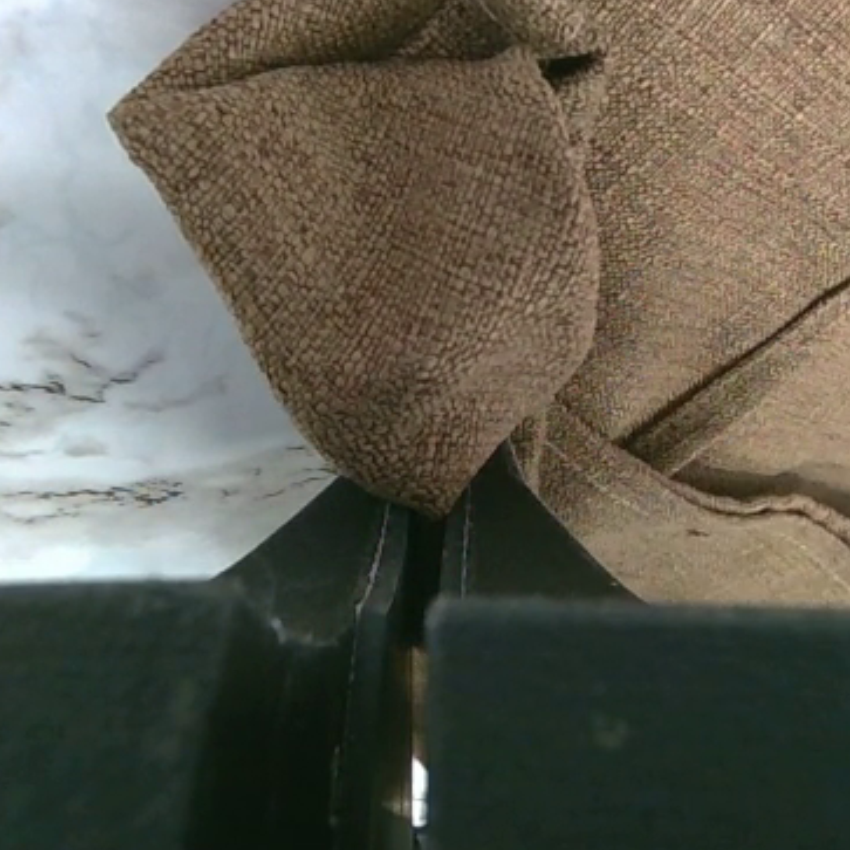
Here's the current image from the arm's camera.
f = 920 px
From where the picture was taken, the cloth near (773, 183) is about 14cm away.
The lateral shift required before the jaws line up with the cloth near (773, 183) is 5cm to the right.
